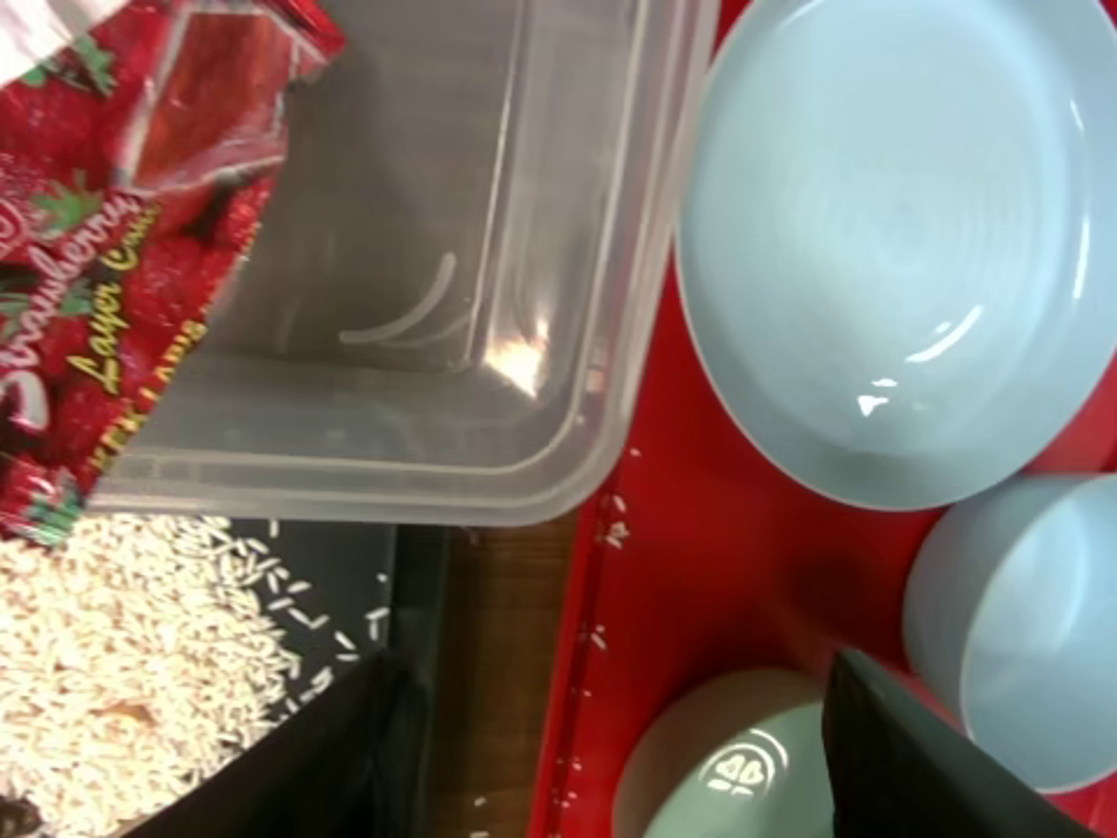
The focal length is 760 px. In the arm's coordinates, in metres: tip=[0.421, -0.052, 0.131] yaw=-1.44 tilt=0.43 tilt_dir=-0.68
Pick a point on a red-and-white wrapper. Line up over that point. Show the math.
Red-and-white wrapper: pixel (91, 233)
Spot straight below the gripper: (475, 462)
Error right in the picture: about -0.070 m
Error up in the picture: about 0.058 m
Picture right, in the arm's axes = (cos(yaw), sin(yaw)) = (cos(-1.44), sin(-1.44)) = (0.130, -0.991)
Picture up, in the arm's axes = (-sin(yaw), cos(yaw)) = (0.991, 0.130)
Move = error right * picture right + error up * picture up = -0.070 * (0.130, -0.991) + 0.058 * (0.991, 0.130) = (0.048, 0.077) m
Goal = tip + move = (0.421, -0.052) + (0.048, 0.077) = (0.469, 0.025) m
Distance to move = sqrt(0.048^2 + 0.077^2) = 0.091 m
Lined up to begin with (within 0.02 m)? 0.091 >= 0.02, so no
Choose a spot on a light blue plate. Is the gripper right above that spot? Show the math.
Light blue plate: pixel (904, 233)
Spot straight below the gripper: (475, 462)
Error right in the picture: about 0.147 m
Error up in the picture: about 0.071 m
Picture right, in the arm's axes = (cos(yaw), sin(yaw)) = (cos(-1.44), sin(-1.44)) = (0.130, -0.991)
Picture up, in the arm's axes = (-sin(yaw), cos(yaw)) = (0.991, 0.130)
Move = error right * picture right + error up * picture up = 0.147 * (0.130, -0.991) + 0.071 * (0.991, 0.130) = (0.089, -0.136) m
Goal = tip + move = (0.421, -0.052) + (0.089, -0.136) = (0.510, -0.188) m
Distance to move = sqrt(0.089^2 + (-0.136)^2) = 0.163 m
Lined up (within 0.02 m)? 0.163 >= 0.02, so no
